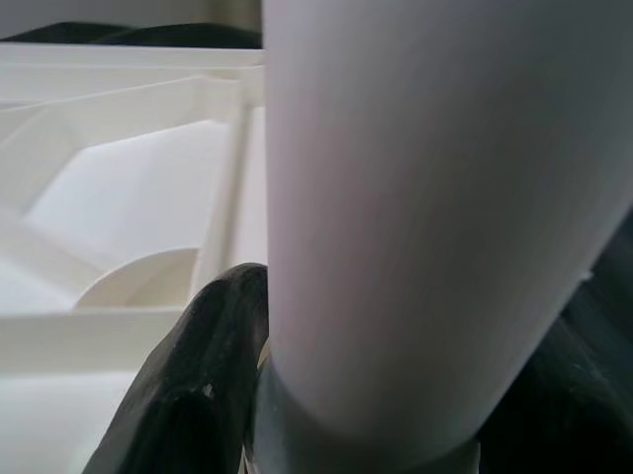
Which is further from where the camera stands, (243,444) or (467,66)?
(243,444)

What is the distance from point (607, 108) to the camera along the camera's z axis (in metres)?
0.041

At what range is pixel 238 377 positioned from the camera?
0.062 m

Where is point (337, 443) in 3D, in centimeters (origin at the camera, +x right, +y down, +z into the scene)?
(0.3, 3.1, 5.8)

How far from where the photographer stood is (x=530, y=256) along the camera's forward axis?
0.050 meters

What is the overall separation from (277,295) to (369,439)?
2.4cm

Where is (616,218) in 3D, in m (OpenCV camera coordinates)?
(0.041, -0.002, 0.053)

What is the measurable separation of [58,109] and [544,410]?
0.259 m

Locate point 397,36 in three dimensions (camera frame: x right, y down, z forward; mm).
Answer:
(8, -19, 38)

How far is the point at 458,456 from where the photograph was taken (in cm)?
6.1

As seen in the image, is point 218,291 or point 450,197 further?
point 218,291

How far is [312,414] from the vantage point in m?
0.058

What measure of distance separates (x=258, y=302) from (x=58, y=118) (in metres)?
0.215

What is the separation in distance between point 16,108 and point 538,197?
258 millimetres

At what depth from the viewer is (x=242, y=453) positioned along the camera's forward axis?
65 mm

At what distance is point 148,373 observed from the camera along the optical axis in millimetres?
60

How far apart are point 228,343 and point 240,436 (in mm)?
16

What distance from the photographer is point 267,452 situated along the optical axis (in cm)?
6.6

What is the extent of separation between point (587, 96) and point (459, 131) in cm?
1.3

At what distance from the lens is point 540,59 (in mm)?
38
